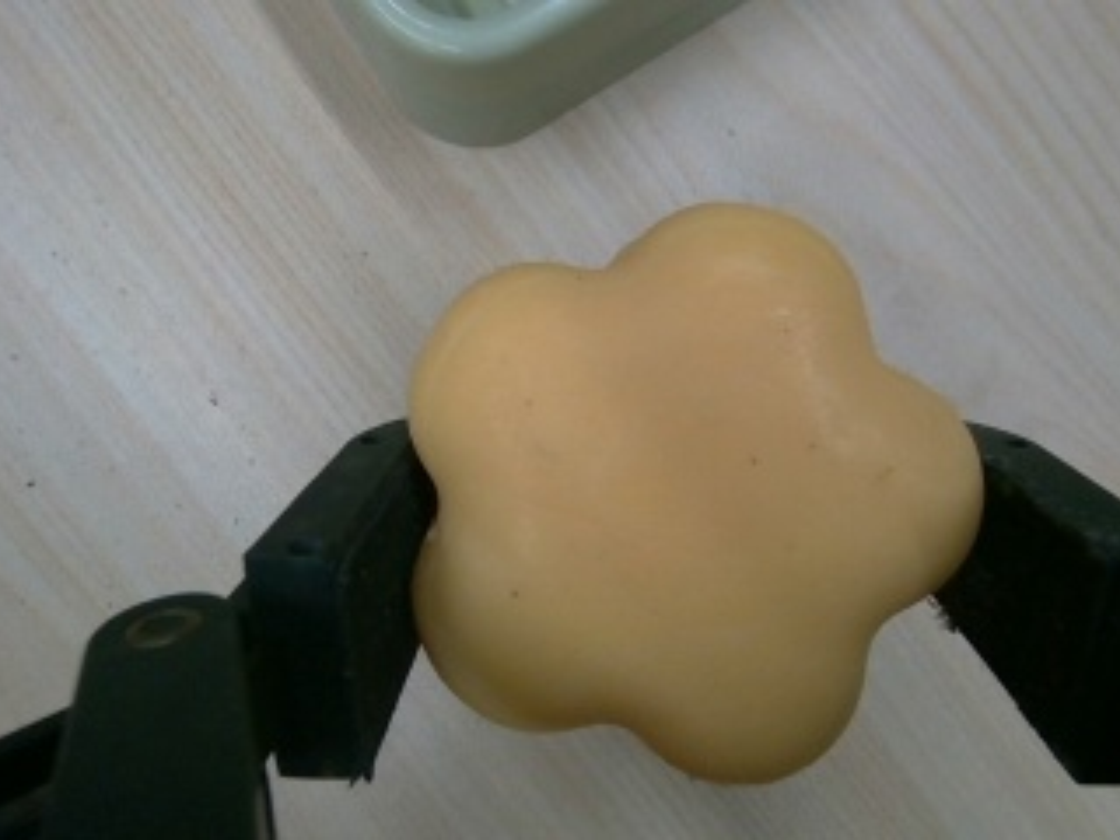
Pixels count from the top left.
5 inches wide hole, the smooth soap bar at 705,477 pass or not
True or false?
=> true
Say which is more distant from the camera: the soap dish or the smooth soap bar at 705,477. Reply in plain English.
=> Between the soap dish and the smooth soap bar at 705,477, the more distant from the lens is the soap dish.
